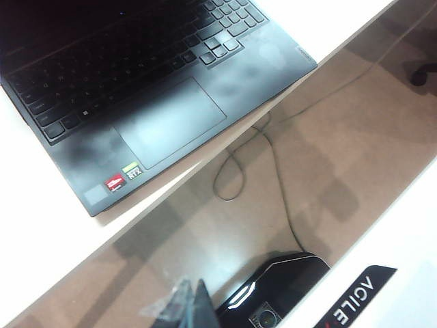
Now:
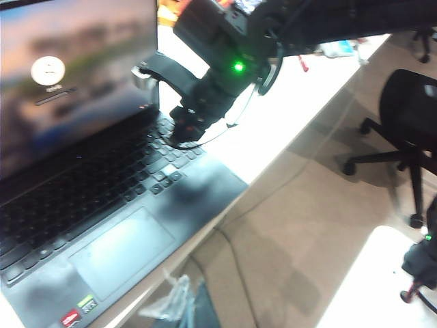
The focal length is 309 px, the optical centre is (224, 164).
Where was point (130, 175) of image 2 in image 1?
[178, 39]
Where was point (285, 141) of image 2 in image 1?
[368, 16]
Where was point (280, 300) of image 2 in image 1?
[317, 205]
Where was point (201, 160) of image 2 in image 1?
[262, 28]
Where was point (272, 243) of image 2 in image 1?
[317, 150]
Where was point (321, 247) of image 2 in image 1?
[369, 160]
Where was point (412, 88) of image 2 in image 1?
out of view
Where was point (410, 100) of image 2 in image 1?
out of view
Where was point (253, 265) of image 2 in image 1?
[293, 169]
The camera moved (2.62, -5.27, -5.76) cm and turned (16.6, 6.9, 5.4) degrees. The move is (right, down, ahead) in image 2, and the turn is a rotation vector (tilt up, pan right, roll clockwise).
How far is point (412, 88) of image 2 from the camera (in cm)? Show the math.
In image 1: out of view, so can't triangulate
Estimated depth ≈ 135.0 cm
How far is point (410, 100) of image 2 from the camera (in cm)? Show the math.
In image 1: out of view, so can't triangulate
Estimated depth ≈ 133.6 cm
